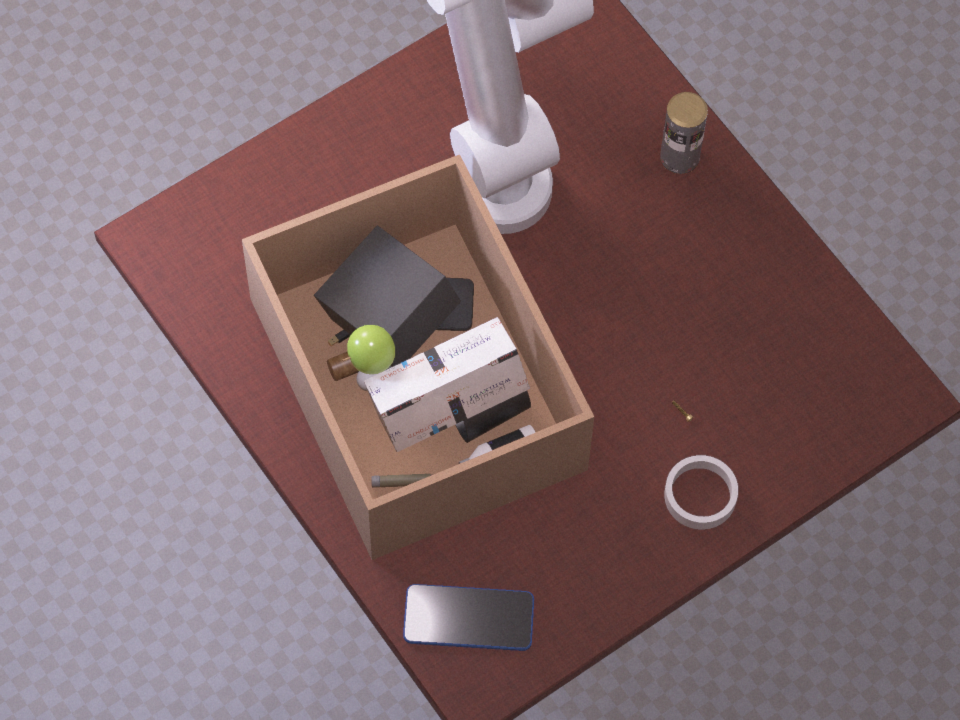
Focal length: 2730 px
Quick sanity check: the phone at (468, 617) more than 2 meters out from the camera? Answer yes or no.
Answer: yes
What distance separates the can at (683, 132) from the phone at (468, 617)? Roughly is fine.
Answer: about 0.7 meters
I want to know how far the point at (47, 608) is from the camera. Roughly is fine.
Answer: about 4.2 meters
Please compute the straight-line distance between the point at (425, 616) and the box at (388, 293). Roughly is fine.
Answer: about 0.4 meters
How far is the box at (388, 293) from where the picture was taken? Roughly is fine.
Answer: about 3.5 meters
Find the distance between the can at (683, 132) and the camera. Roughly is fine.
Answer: about 3.6 meters
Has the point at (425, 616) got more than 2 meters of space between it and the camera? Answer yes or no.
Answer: yes
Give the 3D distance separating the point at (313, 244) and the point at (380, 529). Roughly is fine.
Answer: about 0.4 meters
